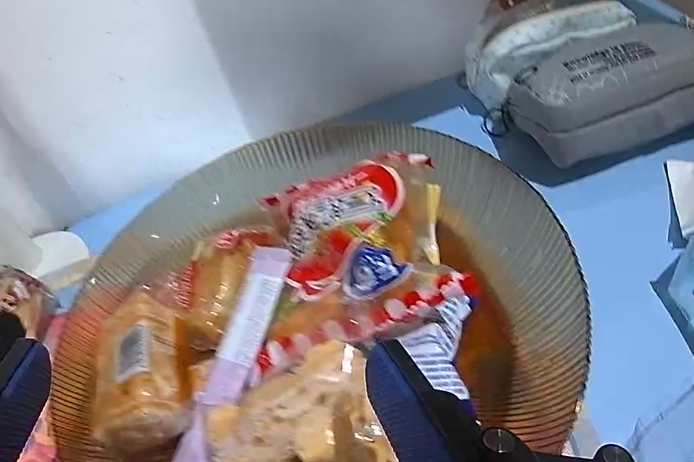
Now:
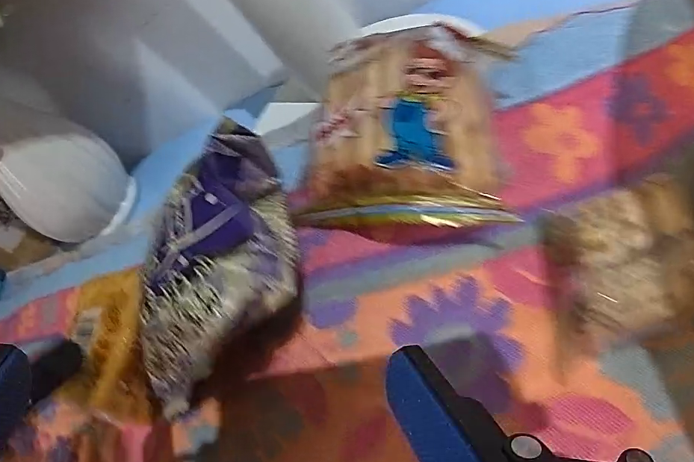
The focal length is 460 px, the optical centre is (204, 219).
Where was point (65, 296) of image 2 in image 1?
out of view
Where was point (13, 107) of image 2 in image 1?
out of view
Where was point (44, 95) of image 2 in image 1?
out of view
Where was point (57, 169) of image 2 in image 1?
out of view
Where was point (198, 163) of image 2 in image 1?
out of view
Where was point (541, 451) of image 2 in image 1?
on the gripper
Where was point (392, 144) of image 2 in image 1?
out of view
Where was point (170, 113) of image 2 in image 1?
out of view
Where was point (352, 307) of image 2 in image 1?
out of view
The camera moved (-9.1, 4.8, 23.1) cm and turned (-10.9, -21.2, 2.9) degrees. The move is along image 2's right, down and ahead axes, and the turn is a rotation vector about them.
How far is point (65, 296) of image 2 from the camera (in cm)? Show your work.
Same point in image 1: out of view, so can't triangulate
Depth ~ 33.1 cm
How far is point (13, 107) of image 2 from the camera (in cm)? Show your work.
Same point in image 1: out of view, so can't triangulate
Depth ~ 32.0 cm
